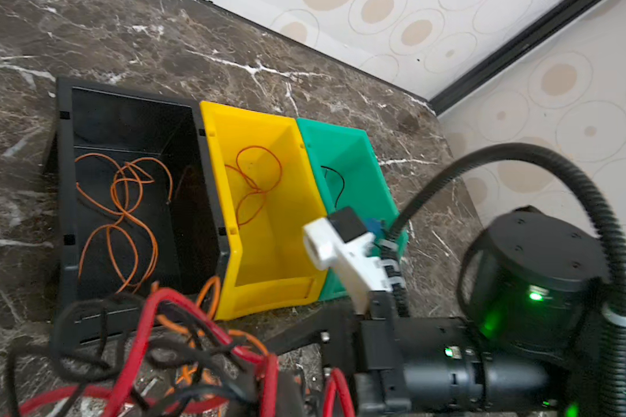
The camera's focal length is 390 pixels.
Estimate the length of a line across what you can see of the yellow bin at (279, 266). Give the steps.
Actual size ≈ 18.1 cm
Opposite edges: (259, 113), (274, 308)
Size in the image = √((274 − 259)² + (308 − 113)²) = 196 px
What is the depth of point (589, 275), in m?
0.19
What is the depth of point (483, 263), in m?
0.22
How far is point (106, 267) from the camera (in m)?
0.32
